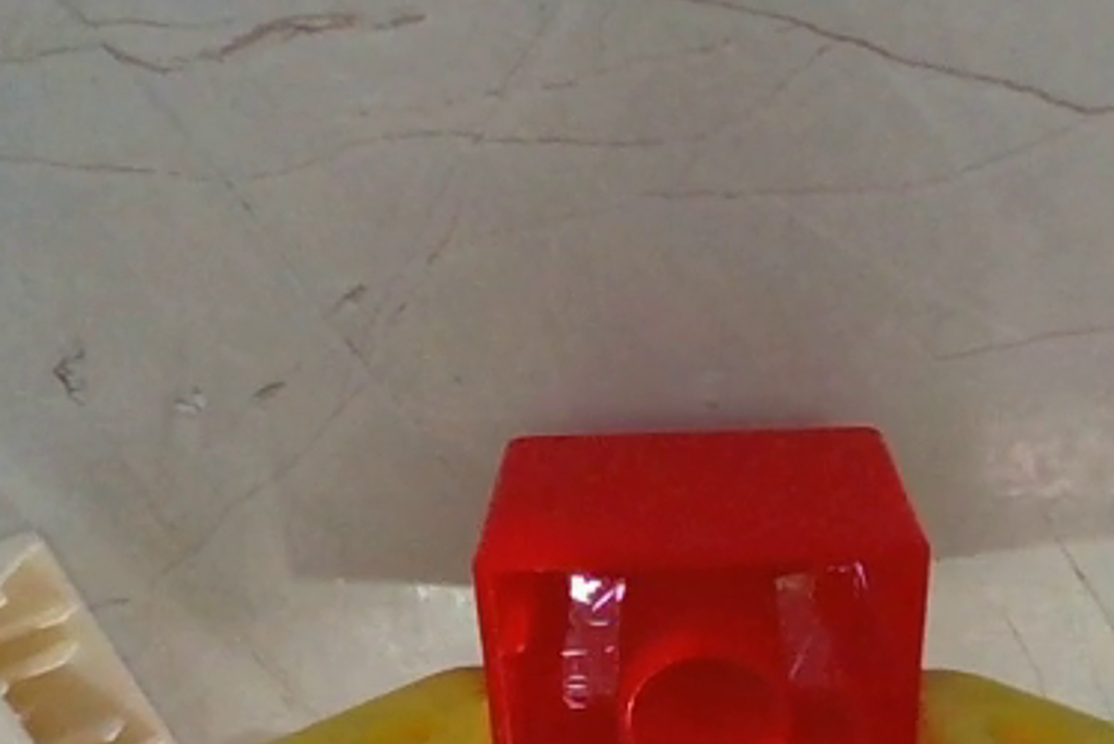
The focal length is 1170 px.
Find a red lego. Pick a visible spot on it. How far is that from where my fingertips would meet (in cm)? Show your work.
Where the fingertips would meet: pixel (706, 737), depth ≈ 9.3 cm
Red lego: pixel (697, 597), depth ≈ 8.3 cm
Forward = object depth − fingertip depth = 8.3 − 9.3 = -1.0 cm
Right of the fingertips ≈ -0.1 cm
Down from the fingertips ≈ -1.4 cm
Total distance = √(forward² + right² + down²) = √((-1.0)² + (-0.1)² + (-1.4)²) = 1.7 cm
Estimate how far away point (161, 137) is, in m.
0.09
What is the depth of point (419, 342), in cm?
9.9
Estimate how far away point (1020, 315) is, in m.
0.10
